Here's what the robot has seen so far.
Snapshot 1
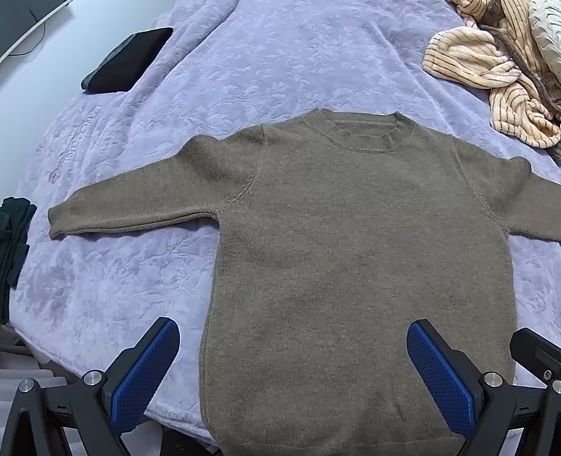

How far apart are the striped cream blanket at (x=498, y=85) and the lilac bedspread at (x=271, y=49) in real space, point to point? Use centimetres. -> 50.4
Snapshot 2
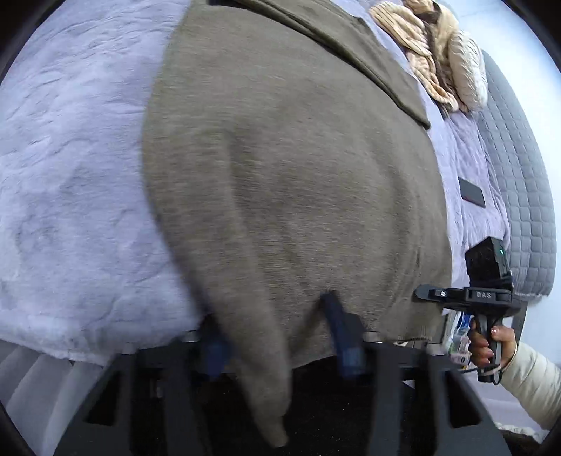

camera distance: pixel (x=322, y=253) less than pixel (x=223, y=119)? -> No
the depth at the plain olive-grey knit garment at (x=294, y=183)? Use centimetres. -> 9.9
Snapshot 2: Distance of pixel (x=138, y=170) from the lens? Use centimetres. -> 7.3
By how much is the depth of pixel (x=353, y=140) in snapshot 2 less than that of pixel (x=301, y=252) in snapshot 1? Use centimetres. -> 17.5
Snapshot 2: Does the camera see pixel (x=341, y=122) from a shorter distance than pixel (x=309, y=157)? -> No
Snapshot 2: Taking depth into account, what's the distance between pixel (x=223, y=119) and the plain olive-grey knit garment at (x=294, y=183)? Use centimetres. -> 4.5
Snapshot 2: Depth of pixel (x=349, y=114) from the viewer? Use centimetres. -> 13.9
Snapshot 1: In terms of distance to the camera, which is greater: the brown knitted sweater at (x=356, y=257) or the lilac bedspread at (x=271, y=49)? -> lilac bedspread
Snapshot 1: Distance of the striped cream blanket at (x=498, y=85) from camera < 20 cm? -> No
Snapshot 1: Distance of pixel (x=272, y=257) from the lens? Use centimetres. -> 30.8
